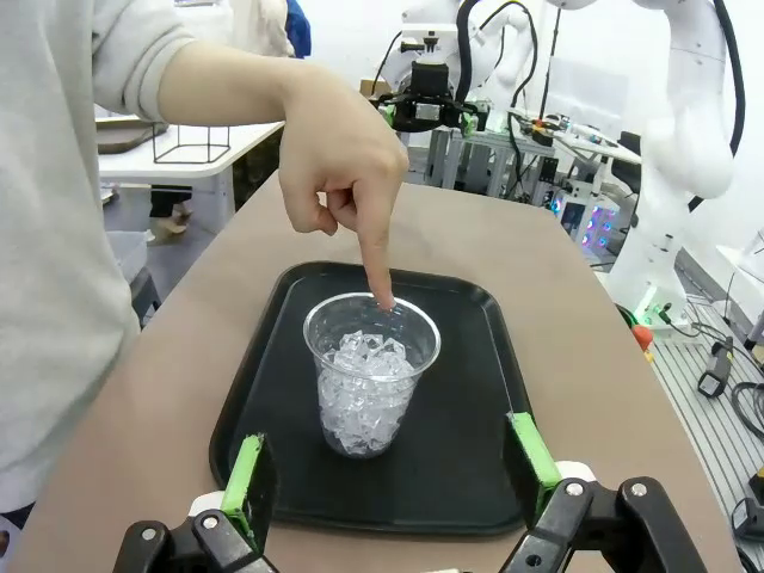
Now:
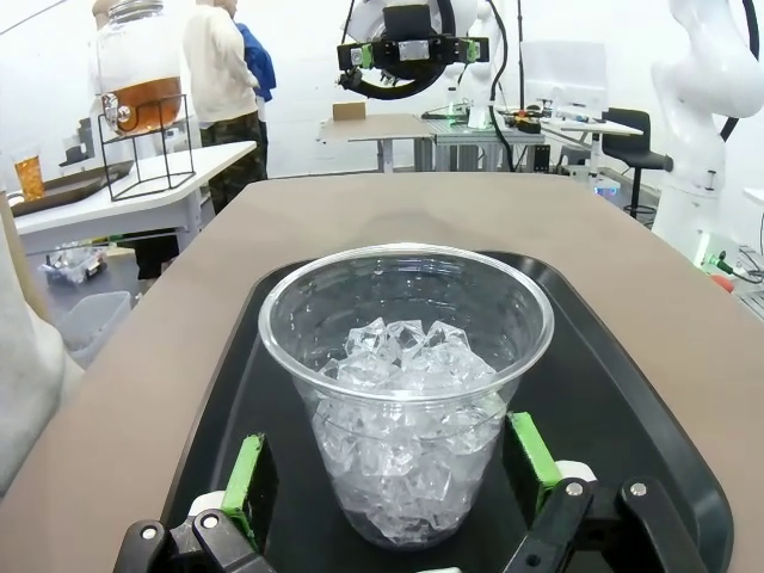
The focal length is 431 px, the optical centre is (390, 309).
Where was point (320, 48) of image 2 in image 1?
[359, 21]
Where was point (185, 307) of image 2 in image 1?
[226, 281]
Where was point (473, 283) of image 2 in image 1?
[412, 322]
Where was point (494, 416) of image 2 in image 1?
[405, 391]
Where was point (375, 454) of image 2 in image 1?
[346, 399]
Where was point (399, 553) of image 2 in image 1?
[348, 459]
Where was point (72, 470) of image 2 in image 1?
[147, 389]
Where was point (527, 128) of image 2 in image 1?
[540, 139]
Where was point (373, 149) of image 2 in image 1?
hidden
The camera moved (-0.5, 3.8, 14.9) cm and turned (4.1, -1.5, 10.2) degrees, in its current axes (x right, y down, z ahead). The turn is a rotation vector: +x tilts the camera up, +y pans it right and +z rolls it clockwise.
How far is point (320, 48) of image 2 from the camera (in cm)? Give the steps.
Match in image 1: (359, 21)
Lens distortion: too large to triangulate
Depth by eye ≈ 338.3 cm
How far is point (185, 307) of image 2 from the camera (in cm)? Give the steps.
Match in image 1: (226, 281)
Lens distortion: too large to triangulate
Depth by eye ≈ 35.0 cm
